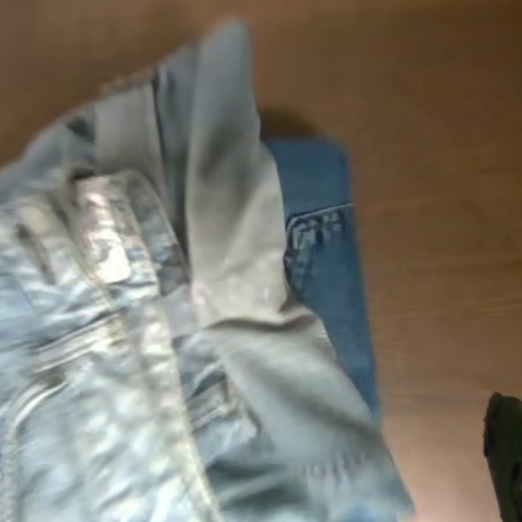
my fingertips and the jeans at (x=139, y=334), less than 7 cm apart? Reply YES or NO.
NO
